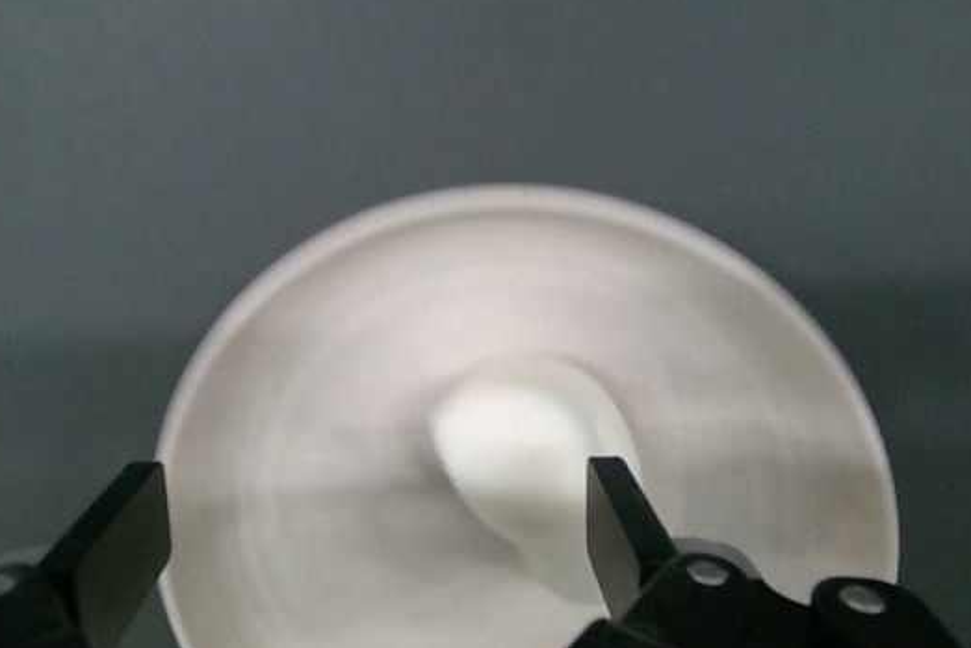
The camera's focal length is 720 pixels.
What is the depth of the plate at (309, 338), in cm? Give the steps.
Physical span ≈ 19.4 cm
Edge pixels: (160, 439), (872, 418)
Span in pixels = sqrt((872 - 160)^2 + (439 - 418)^2) = 712 px
Distance = focal length * physical span / span in pixels = 720 * 19.4 / 712 = 19.6 cm
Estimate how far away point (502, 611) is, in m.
0.23
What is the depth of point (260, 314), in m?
0.20
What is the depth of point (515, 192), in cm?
20.8
